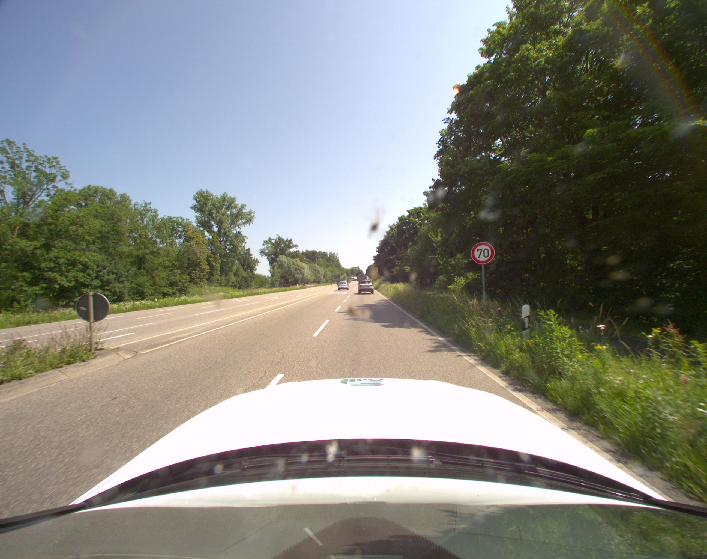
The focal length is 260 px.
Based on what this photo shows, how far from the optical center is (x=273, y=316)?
1226cm

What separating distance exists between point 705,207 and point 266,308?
17.5 meters

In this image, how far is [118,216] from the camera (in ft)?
109

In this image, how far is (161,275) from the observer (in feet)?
128

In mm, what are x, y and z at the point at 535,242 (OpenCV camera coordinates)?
(10318, -2019, 15449)

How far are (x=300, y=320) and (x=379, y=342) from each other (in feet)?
16.1

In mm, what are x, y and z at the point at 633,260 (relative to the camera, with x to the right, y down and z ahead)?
(10775, -668, 10364)

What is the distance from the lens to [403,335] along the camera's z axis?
7.43 meters

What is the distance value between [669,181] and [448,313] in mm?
6072

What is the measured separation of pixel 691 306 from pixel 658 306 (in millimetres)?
1106

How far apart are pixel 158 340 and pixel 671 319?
1470 cm

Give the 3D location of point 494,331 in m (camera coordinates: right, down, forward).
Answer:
(2.91, 1.13, 5.64)

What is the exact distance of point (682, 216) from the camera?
6154 millimetres

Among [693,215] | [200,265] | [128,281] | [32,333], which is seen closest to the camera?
[693,215]

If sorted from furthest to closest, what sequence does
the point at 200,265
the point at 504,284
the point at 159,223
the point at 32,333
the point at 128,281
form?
the point at 200,265 > the point at 159,223 > the point at 128,281 > the point at 504,284 > the point at 32,333

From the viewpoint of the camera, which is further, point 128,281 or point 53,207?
point 128,281

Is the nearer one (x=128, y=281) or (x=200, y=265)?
(x=128, y=281)

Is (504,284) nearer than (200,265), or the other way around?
(504,284)

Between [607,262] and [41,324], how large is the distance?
31124 mm

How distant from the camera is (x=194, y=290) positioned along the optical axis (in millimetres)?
49168

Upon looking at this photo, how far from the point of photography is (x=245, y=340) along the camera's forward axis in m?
7.21

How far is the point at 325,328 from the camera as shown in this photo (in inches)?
345

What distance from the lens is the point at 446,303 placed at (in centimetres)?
905
